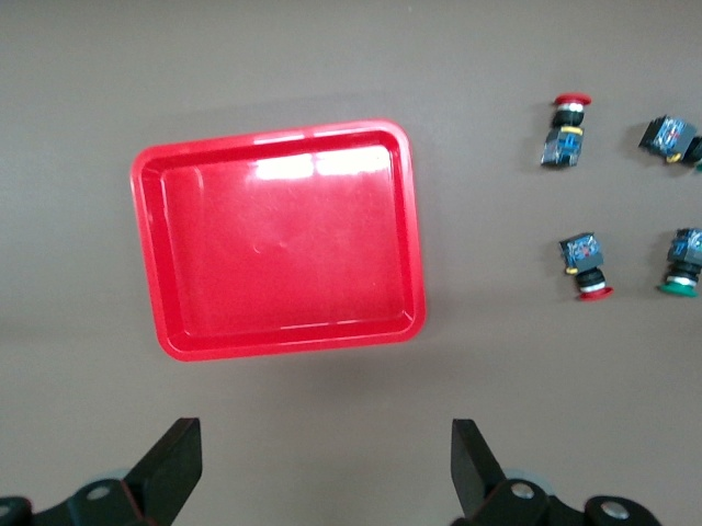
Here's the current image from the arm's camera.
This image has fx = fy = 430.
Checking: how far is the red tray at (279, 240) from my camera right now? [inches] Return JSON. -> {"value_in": 21.0}
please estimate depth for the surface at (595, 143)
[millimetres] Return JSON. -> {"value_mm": 505}
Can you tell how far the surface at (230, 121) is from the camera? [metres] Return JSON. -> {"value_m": 0.519}
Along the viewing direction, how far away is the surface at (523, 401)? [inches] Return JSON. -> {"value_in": 21.7}
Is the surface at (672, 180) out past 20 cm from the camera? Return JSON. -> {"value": true}
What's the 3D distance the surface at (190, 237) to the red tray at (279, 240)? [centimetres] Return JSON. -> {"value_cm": 11.4}
